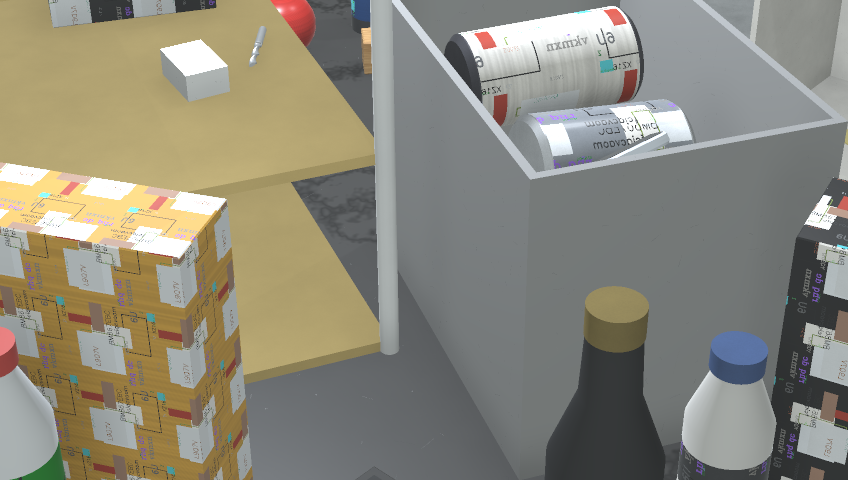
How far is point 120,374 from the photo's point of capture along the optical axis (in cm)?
82.2

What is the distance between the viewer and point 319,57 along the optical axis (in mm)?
1450

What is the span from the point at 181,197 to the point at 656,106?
34.5 centimetres

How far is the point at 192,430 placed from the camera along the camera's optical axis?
82.8 centimetres

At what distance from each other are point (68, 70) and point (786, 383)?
549 mm

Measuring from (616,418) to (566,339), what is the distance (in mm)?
174

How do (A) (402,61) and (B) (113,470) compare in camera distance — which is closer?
(B) (113,470)

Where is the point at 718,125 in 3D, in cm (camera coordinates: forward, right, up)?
(102.1, 20.0, 7.8)

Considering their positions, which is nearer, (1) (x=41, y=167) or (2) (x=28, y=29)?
(1) (x=41, y=167)

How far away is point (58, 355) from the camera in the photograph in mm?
829

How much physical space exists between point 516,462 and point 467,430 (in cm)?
5.3

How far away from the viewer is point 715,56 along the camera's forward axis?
100.8 centimetres

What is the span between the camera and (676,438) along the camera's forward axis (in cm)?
97.3

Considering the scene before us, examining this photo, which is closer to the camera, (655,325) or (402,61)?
(655,325)

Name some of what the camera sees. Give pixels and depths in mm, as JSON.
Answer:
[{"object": "bottle", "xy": [729, 415], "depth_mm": 801}]

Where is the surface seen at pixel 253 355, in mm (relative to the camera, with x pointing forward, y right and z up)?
(1043, -118, -80)

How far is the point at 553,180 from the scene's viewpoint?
2.728 feet

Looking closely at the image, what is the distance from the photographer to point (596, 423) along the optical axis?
72.7cm
